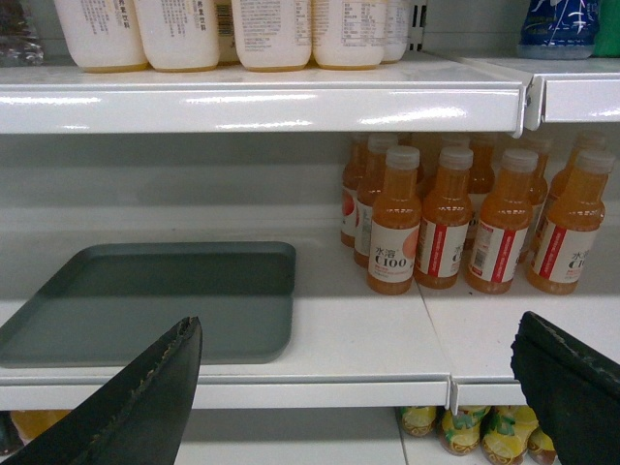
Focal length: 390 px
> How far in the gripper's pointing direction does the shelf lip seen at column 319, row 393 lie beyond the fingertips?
The shelf lip seen at column 319, row 393 is 19.3 centimeters ahead.
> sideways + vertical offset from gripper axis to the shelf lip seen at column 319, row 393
Move 1.0 centimeters to the left and 27.6 centimeters down.
